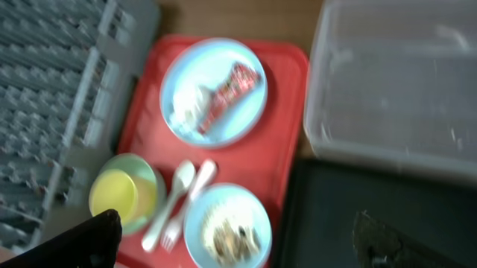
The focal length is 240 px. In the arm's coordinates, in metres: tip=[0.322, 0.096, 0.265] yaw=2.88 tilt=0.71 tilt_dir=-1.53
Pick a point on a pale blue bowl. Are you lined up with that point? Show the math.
Pale blue bowl: at (224, 190)
Spot straight below the gripper: (282, 201)
Gap right in the image ~ -0.076 m
Gap up in the image ~ 0.015 m
Image right, in the arm's axes = (cos(yaw), sin(yaw)) = (cos(2.88), sin(2.88)) = (-0.966, 0.259)
Image up, in the arm's axes = (-sin(yaw), cos(yaw)) = (-0.259, -0.966)
Move = gap right * image right + gap up * image up = -0.076 * (-0.966, 0.259) + 0.015 * (-0.259, -0.966) = (0.070, -0.034) m
Target = tip + move = (0.322, 0.096) + (0.070, -0.034) = (0.392, 0.062) m
Length of the move = sqrt(0.070**2 + (-0.034)**2) = 0.078 m
Lined up (within 0.02 m)? 0.078 >= 0.02, so no
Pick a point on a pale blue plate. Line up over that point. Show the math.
Pale blue plate: at (201, 67)
Spot straight below the gripper: (282, 201)
Gap right in the image ~ -0.134 m
Gap up in the image ~ 0.228 m
Image right, in the arm's axes = (cos(yaw), sin(yaw)) = (cos(2.88), sin(2.88)) = (-0.966, 0.259)
Image up, in the arm's axes = (-sin(yaw), cos(yaw)) = (-0.259, -0.966)
Move = gap right * image right + gap up * image up = -0.134 * (-0.966, 0.259) + 0.228 * (-0.259, -0.966) = (0.070, -0.255) m
Target = tip + move = (0.322, 0.096) + (0.070, -0.255) = (0.392, -0.159) m
Length of the move = sqrt(0.070**2 + (-0.255)**2) = 0.264 m
Already lined up (within 0.02 m)? 0.264 >= 0.02, so no
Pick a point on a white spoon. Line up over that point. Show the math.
White spoon: at (184, 174)
Spot straight below the gripper: (282, 201)
Gap right in the image ~ -0.155 m
Gap up in the image ~ 0.040 m
Image right, in the arm's axes = (cos(yaw), sin(yaw)) = (cos(2.88), sin(2.88)) = (-0.966, 0.259)
Image up, in the arm's axes = (-sin(yaw), cos(yaw)) = (-0.259, -0.966)
Move = gap right * image right + gap up * image up = -0.155 * (-0.966, 0.259) + 0.040 * (-0.259, -0.966) = (0.139, -0.079) m
Target = tip + move = (0.322, 0.096) + (0.139, -0.079) = (0.461, 0.017) m
Length of the move = sqrt(0.139**2 + (-0.079)**2) = 0.160 m
Already lined up (within 0.02 m)? 0.160 >= 0.02, so no
